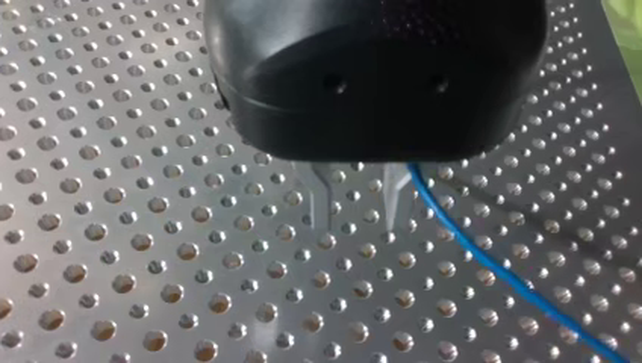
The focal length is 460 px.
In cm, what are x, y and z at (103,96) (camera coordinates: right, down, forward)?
(-11.7, -5.3, 24.3)

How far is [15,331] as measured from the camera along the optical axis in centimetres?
17.5

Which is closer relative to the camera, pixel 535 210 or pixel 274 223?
pixel 274 223

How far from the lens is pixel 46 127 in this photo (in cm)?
22.6

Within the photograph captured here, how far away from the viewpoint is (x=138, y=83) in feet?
0.827

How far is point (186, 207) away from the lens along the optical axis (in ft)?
0.710

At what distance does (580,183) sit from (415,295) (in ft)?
0.444

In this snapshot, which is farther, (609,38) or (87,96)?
(609,38)

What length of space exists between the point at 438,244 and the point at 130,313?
0.144m

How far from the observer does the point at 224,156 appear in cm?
23.6

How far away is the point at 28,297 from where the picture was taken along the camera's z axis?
182 millimetres

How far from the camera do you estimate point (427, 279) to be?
8.60 inches

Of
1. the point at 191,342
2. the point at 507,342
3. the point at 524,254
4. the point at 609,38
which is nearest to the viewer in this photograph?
the point at 191,342

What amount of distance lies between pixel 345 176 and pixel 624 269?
0.510 ft

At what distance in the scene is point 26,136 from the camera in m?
0.221

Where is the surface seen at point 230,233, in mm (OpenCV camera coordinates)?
(-44, 18, 213)

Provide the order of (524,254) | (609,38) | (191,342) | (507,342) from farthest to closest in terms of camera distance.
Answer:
(609,38) → (524,254) → (507,342) → (191,342)

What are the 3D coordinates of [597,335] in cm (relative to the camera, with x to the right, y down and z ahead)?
(13.0, 6.7, 22.0)

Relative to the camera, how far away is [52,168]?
0.215 meters

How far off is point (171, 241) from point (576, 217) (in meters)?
0.215

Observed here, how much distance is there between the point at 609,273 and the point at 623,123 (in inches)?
4.92

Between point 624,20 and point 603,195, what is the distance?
0.206 metres
